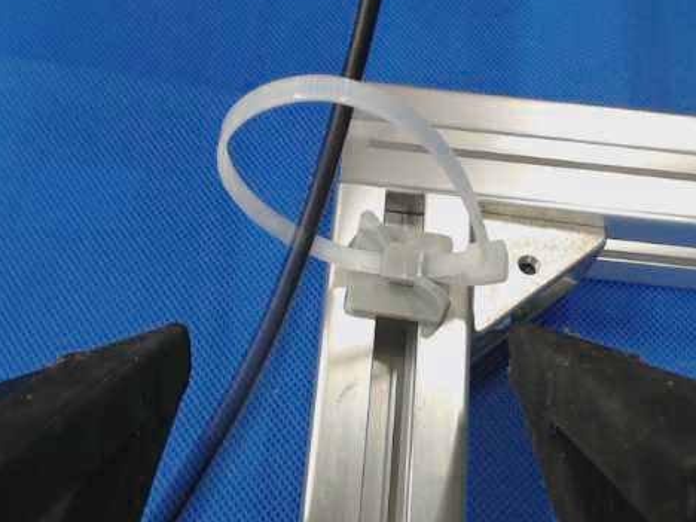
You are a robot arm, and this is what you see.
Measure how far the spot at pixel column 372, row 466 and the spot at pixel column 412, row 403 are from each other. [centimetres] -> Approximately 1.4 centimetres.
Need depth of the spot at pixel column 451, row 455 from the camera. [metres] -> Approximately 0.172 metres.
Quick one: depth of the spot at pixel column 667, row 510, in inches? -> Approximately 3.7 inches.
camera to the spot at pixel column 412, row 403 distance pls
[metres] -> Approximately 0.177 metres.
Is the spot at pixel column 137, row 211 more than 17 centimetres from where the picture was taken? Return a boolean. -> True
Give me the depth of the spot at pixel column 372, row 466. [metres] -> Approximately 0.175 metres.
